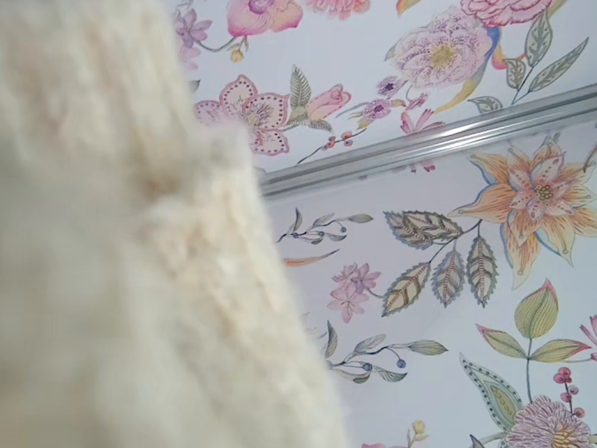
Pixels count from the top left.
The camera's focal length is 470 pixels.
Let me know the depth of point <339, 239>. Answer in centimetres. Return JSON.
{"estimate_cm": 81.4}

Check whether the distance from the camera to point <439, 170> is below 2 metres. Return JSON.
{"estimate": true}

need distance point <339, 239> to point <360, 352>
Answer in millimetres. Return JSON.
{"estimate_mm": 186}

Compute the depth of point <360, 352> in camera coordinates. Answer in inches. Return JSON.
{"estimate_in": 28.2}

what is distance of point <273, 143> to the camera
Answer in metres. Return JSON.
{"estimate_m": 0.821}

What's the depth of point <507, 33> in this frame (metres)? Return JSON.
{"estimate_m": 0.714}

